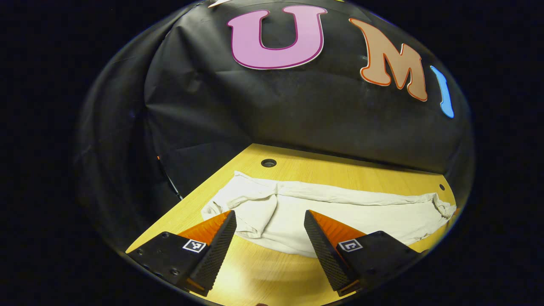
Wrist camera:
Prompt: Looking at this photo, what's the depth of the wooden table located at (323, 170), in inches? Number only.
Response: 15.9

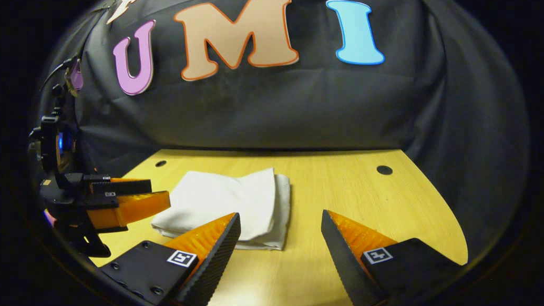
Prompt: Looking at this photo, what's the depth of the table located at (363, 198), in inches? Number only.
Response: 14.7

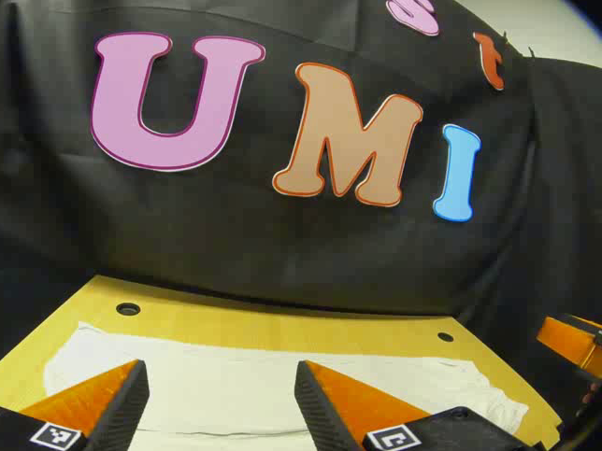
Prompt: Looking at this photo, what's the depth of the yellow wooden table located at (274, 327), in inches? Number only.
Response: 23.6

